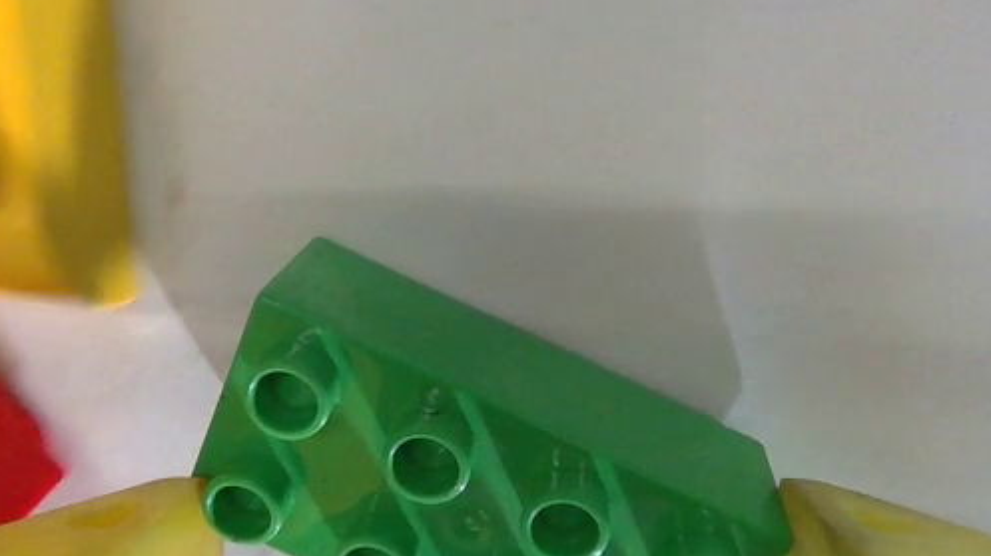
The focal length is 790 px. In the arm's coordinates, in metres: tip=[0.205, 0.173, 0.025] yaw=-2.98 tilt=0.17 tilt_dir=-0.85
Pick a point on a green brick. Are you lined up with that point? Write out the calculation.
Green brick: at (483, 463)
Spot straight below the gripper: (494, 519)
Offset right in the picture ≈ 0.000 m
Offset up in the picture ≈ 0.012 m
Picture right, in the arm's axes = (cos(yaw), sin(yaw)) = (cos(-2.98), sin(-2.98)) = (-0.987, -0.161)
Picture up, in the arm's axes = (-sin(yaw), cos(yaw)) = (0.161, -0.987)
Move = offset right × picture right + offset up × picture up = 0.000 × (-0.987, -0.161) + 0.012 × (0.161, -0.987) = (0.002, -0.012) m
Target = tip + move = (0.205, 0.173) + (0.002, -0.012) = (0.207, 0.161) m
Distance to move = √(0.002² + (-0.012)²) = 0.012 m
Lined up (within 0.02 m)? 0.012 < 0.02, so yes
